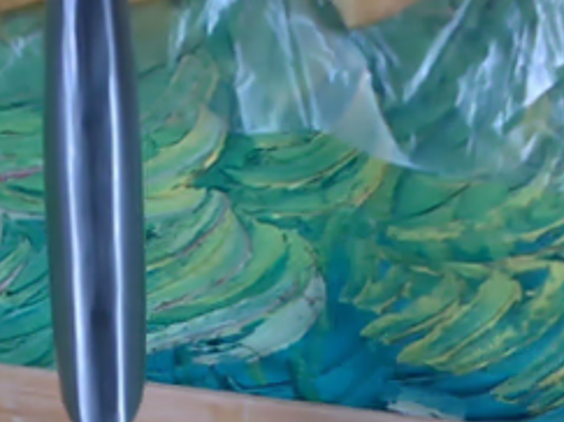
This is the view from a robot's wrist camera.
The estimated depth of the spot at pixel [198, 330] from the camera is 32.1 centimetres.
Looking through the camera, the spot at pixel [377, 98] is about 35.4 centimetres away.
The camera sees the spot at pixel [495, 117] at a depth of 35.9 centimetres.
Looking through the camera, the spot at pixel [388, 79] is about 35.7 centimetres away.
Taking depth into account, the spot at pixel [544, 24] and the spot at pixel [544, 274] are 8.2 centimetres apart.
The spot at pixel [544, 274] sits 34.6 centimetres from the camera.
